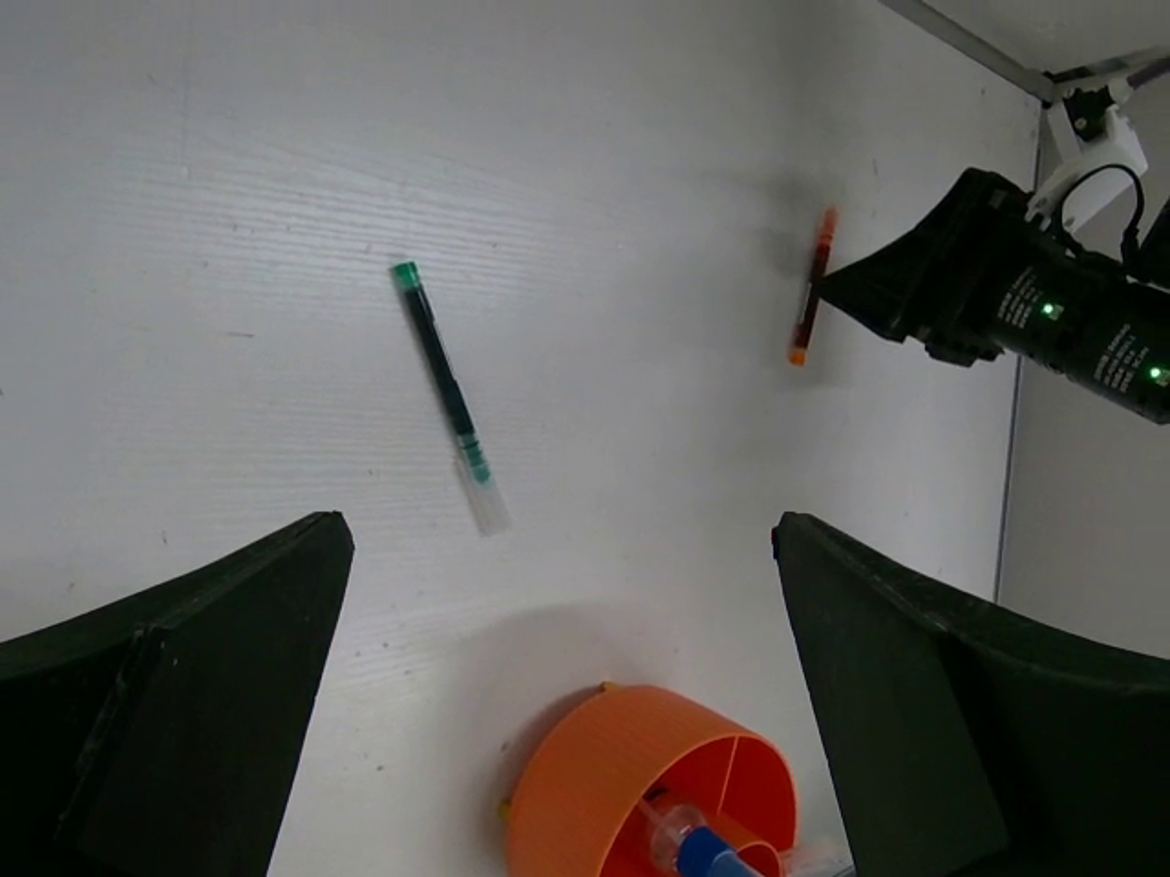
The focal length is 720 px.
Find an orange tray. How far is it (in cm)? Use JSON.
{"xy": [627, 744], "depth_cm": 35.2}
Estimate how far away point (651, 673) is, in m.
0.45
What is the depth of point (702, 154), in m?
0.43
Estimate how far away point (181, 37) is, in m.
0.27
